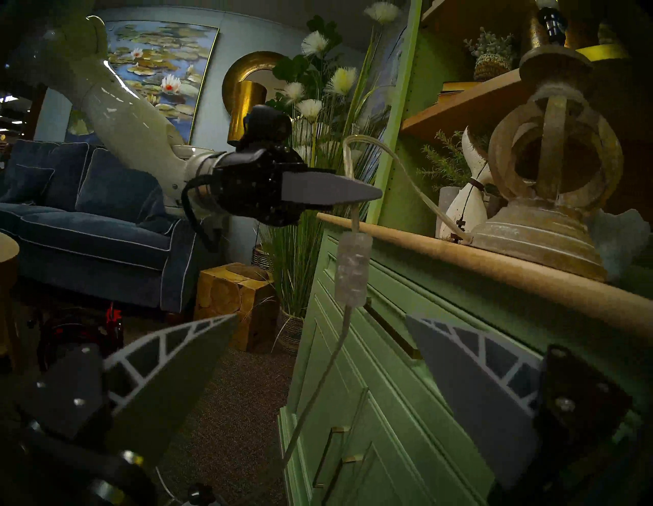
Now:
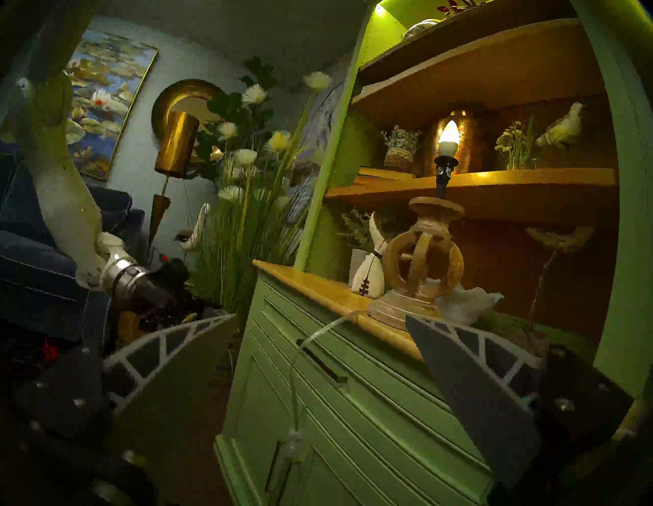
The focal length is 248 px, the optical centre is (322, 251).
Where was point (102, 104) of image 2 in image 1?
[172, 89]
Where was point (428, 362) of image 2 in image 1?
on the gripper
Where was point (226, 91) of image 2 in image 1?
[291, 57]
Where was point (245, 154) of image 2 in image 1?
[308, 104]
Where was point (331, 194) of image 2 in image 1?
[408, 124]
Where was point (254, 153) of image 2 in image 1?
[319, 103]
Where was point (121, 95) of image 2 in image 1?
[189, 78]
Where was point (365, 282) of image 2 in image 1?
[460, 223]
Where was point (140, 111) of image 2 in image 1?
[210, 90]
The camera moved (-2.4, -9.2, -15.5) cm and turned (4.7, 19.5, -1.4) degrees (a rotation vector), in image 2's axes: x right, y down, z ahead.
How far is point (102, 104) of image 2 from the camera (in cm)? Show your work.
Same point in image 1: (172, 89)
Lens distortion: too large to triangulate
Estimated depth ≈ 157.5 cm
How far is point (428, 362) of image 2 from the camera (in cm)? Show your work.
Same point in image 1: it moves with the camera, so can't triangulate
Estimated depth ≈ 9.0 cm
